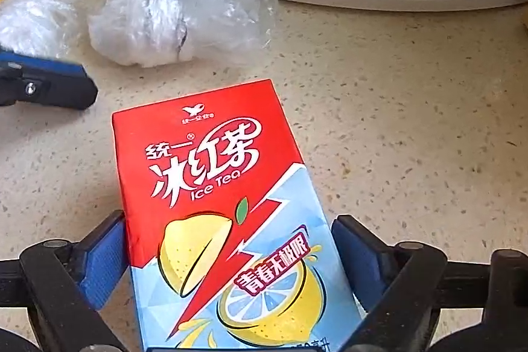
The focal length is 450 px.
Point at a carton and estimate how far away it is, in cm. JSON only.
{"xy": [235, 262], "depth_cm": 12.0}
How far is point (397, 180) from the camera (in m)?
0.182
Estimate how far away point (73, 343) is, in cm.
5.9
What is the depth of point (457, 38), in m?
0.216
